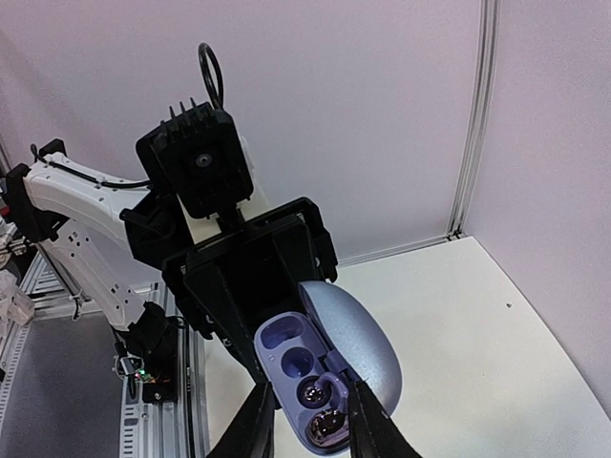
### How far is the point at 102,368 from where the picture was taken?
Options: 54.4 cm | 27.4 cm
54.4 cm

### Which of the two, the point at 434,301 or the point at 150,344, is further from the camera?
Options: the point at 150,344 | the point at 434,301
the point at 434,301

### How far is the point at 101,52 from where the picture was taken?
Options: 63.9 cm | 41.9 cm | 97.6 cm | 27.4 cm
41.9 cm

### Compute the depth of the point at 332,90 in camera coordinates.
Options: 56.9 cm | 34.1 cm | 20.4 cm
56.9 cm

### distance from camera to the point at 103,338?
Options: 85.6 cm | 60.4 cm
60.4 cm

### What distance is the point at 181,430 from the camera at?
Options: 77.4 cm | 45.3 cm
45.3 cm

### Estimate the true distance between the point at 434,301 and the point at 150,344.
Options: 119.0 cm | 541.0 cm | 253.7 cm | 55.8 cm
55.8 cm

